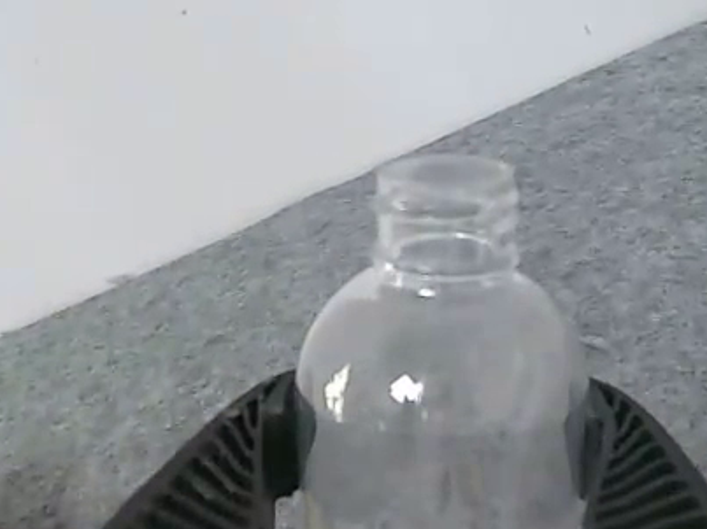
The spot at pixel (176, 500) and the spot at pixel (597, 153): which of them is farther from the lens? The spot at pixel (597, 153).
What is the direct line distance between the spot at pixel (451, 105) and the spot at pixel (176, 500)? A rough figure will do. 17 in.
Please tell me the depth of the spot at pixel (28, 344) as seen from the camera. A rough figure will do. 19 in.
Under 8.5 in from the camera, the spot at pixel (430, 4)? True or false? False.
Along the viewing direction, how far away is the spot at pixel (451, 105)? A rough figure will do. 20 in.
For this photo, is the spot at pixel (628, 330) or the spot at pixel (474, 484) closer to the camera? The spot at pixel (474, 484).
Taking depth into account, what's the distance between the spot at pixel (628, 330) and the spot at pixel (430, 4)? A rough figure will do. 10 in.
